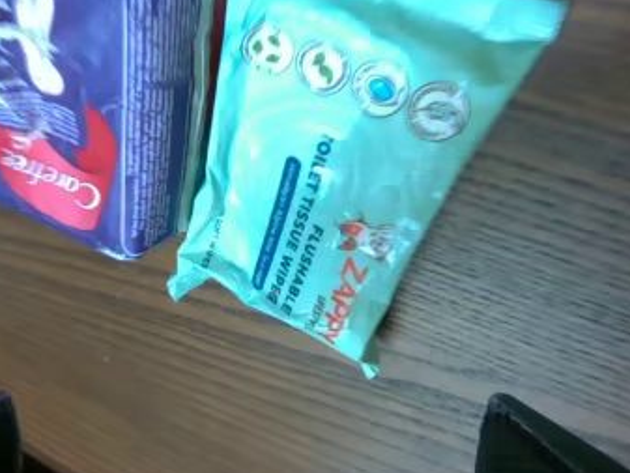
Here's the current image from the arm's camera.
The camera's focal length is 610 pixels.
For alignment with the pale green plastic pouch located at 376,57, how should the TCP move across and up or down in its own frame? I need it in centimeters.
right 3.2 centimeters and up 4.2 centimeters
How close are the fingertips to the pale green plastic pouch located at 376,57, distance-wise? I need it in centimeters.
9.6 centimeters
